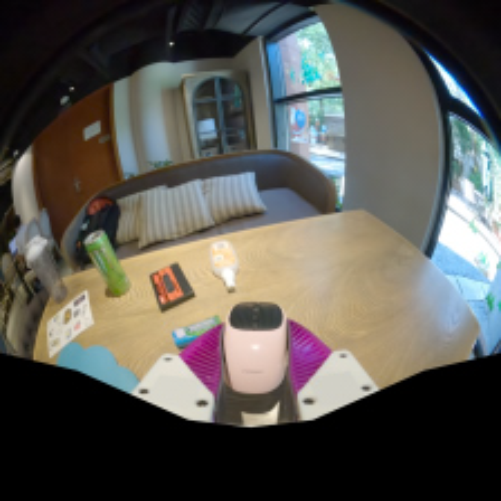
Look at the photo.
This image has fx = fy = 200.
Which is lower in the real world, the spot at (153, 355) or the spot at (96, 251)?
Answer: The spot at (153, 355)
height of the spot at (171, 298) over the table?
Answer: 1.6 cm
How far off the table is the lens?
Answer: 27.7 cm
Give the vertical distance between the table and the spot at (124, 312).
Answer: 0.0 cm
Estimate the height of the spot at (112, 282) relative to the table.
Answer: 4.1 cm
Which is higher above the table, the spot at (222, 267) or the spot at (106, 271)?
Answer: The spot at (106, 271)
